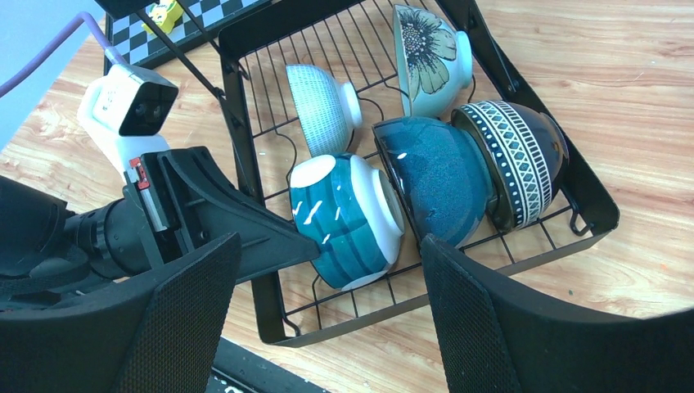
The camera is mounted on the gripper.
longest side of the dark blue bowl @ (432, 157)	4 in
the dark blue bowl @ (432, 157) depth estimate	10 in
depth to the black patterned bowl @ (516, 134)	10 in
